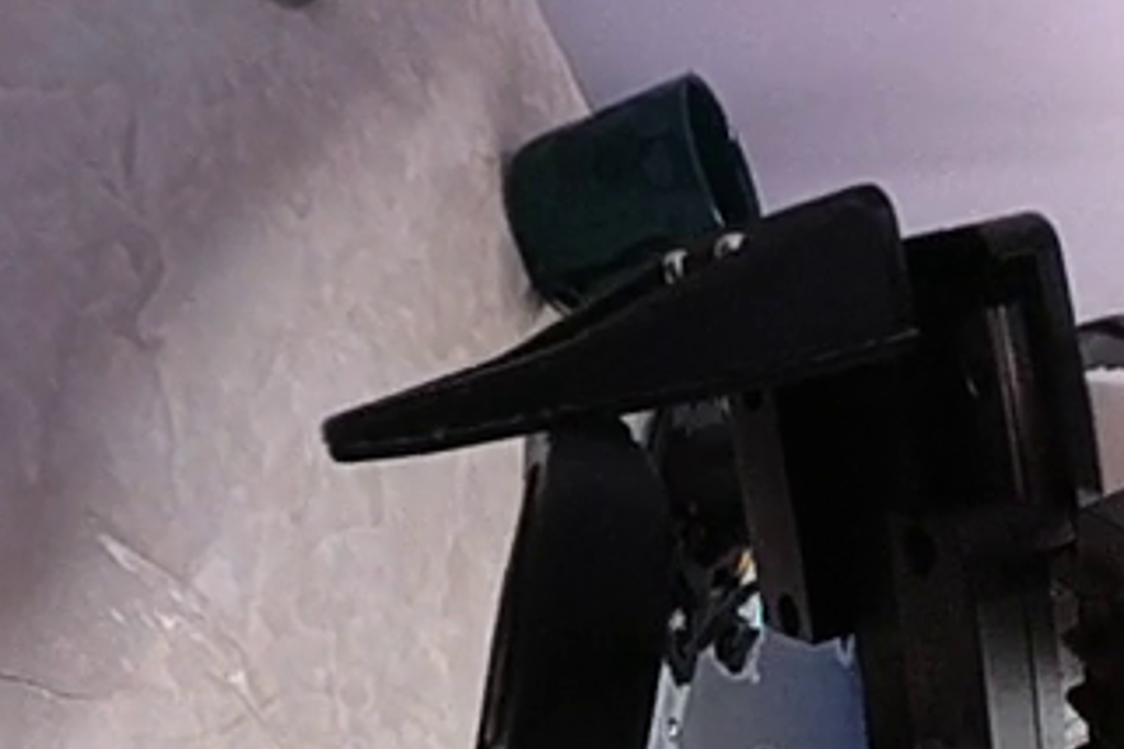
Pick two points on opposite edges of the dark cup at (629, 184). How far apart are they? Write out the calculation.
Actual size ~ 10.5 cm
Opposite edges: (516, 242), (729, 135)
Apparent size = sqrt((729 - 516)**2 + (242 - 135)**2) = 238 px
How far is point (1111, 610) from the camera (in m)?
0.109
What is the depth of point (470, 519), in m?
0.412
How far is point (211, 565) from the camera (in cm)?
29.6
